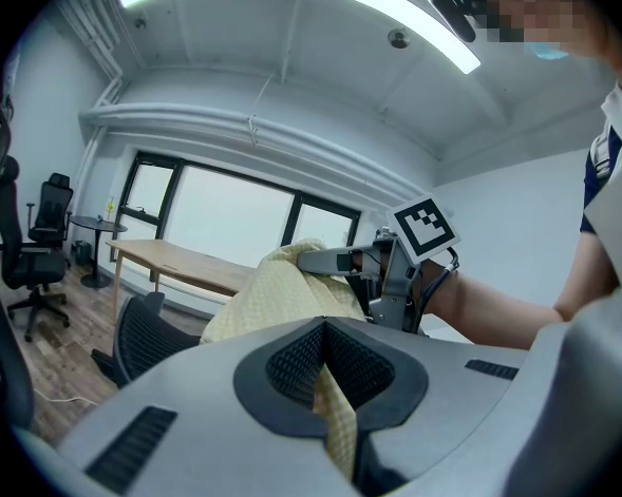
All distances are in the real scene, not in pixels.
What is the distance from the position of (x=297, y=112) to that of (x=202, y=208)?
180.7 cm

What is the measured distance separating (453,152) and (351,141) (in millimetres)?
1908

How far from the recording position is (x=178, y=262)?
112.1 centimetres

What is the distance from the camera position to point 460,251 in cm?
160.7

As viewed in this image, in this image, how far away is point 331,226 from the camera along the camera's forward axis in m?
2.317

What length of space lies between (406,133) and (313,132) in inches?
63.68

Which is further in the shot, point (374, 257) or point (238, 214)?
point (238, 214)

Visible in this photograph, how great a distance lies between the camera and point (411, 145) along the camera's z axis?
204.9 cm

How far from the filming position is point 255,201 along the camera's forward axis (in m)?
2.083

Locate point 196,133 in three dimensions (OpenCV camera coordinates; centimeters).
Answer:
(-147.7, -143.5, 152.3)

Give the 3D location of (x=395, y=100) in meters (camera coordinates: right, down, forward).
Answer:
(1.208, -2.176, 1.616)

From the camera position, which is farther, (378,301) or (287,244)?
(287,244)

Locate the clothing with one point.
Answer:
(279,290)

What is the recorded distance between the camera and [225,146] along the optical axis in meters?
1.632

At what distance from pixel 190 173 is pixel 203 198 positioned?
1.509ft

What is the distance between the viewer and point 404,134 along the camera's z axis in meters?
2.012

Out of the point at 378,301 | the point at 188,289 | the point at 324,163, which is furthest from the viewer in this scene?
the point at 188,289

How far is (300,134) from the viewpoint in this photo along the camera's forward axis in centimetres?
124.9
